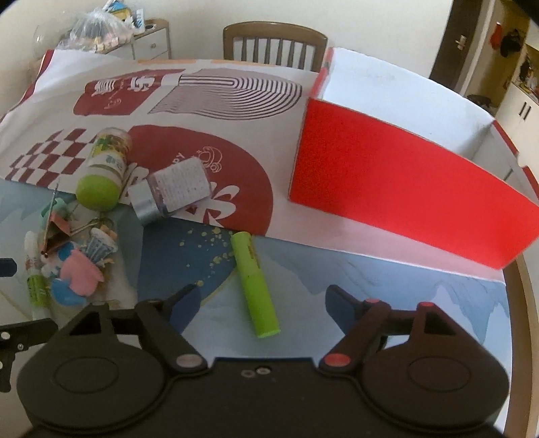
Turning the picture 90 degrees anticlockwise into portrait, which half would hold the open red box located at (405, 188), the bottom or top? top
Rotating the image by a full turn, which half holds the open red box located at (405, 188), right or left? right
